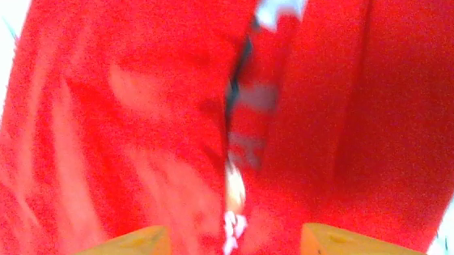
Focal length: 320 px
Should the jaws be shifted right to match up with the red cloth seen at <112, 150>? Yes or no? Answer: No
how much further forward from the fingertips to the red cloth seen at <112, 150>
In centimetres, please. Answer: 6.4 cm
